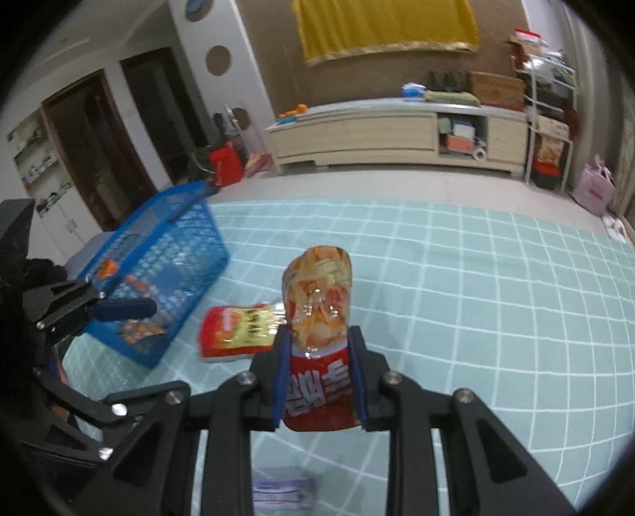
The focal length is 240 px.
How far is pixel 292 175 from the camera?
1.596m

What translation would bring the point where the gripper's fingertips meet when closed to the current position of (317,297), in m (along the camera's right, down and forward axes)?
(-0.002, -0.023, -0.013)

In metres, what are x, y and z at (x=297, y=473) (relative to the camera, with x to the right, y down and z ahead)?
(-0.019, 0.180, 0.158)

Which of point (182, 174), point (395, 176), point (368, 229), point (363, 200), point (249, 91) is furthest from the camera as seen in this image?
point (182, 174)

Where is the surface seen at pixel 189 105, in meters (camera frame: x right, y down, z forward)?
(-1.773, -2.235, 2.401)

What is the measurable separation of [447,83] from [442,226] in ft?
4.637

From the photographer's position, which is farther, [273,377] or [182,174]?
[182,174]

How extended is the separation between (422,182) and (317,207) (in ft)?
3.217

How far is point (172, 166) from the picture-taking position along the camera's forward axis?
2.958 metres

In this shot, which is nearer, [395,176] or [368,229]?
[368,229]

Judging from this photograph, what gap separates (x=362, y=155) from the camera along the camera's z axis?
1361 millimetres

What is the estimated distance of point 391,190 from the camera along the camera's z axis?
3.839 feet

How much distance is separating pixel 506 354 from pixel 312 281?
0.215m

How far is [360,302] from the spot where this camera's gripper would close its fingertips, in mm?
150

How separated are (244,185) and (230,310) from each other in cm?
167.5

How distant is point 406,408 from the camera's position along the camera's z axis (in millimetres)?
63

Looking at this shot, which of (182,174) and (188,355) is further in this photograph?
(182,174)

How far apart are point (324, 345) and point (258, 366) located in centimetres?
3.2

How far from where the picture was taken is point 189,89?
2.228 metres

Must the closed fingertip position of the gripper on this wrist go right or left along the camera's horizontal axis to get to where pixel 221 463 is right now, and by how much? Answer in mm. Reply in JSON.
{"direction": "left", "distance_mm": 25}

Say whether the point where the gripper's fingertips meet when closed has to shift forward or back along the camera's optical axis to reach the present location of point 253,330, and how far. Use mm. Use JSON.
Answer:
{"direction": "forward", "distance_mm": 129}

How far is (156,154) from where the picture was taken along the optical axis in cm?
217.2

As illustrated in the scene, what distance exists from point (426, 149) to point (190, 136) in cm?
326.0

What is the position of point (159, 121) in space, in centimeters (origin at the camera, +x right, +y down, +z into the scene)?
(-251.1, -232.1, 267.4)

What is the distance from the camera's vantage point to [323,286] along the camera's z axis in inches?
4.67

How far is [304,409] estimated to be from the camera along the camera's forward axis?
0.105 meters

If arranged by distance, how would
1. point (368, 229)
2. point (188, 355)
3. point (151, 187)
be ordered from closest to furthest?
point (188, 355) < point (368, 229) < point (151, 187)
